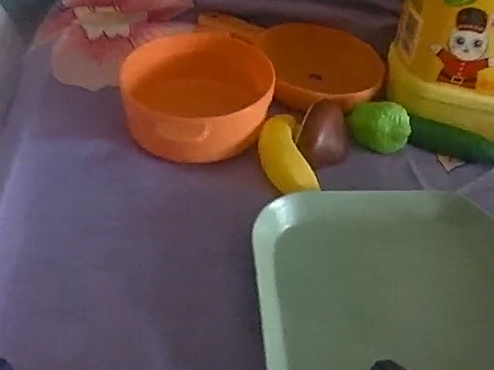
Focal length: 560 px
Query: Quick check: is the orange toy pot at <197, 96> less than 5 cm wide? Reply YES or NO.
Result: NO
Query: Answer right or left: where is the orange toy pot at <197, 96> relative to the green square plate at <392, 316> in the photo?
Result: left
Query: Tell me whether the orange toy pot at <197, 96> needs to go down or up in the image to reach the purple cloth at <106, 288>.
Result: down
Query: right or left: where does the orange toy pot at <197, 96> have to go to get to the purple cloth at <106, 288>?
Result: left
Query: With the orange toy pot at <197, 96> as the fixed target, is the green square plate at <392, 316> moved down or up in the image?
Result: up
